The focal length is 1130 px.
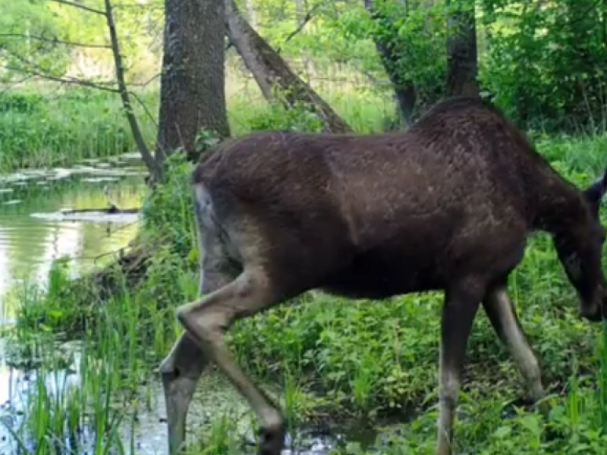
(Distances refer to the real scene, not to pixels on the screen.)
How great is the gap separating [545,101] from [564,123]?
0.42 meters

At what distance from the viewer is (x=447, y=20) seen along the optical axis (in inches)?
623

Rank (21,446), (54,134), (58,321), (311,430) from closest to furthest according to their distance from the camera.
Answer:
(21,446)
(311,430)
(58,321)
(54,134)

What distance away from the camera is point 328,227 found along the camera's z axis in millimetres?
5094

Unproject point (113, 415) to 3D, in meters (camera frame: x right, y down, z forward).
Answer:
(-1.04, 1.03, 6.20)

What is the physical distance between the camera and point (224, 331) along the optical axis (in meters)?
5.11

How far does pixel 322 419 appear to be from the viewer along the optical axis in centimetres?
630

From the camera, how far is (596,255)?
604 cm

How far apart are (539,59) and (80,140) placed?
10258 millimetres

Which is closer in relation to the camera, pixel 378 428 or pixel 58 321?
pixel 378 428

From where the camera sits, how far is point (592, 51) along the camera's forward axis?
13.9 metres

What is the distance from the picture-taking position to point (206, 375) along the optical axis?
728cm

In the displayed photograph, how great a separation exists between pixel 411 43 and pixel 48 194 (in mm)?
6051

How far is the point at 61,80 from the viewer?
35.6 ft

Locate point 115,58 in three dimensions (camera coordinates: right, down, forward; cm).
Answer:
(-181, -164, 1095)

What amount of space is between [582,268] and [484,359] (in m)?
0.99

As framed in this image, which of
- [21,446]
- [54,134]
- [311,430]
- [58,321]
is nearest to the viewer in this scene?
[21,446]

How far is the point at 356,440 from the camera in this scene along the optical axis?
238 inches

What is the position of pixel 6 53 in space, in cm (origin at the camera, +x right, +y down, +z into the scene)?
(-301, -176, 1154)

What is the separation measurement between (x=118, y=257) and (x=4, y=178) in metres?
9.59

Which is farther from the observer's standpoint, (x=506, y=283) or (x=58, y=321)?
(x=58, y=321)

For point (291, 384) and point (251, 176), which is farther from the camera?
point (291, 384)

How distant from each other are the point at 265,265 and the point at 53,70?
22.3 ft
